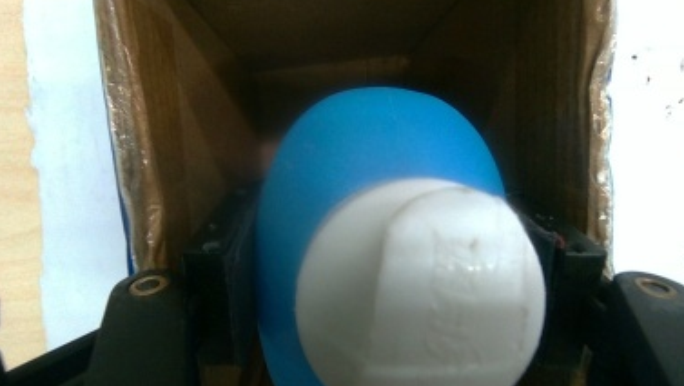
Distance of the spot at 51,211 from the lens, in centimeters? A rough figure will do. 25 cm.
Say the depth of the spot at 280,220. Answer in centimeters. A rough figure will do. 8 cm.
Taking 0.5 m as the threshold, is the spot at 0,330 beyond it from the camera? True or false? False.
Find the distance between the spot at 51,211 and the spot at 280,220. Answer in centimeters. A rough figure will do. 24 cm.
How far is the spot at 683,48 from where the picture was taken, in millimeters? 247 mm.
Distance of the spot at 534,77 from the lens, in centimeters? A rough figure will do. 10 cm.
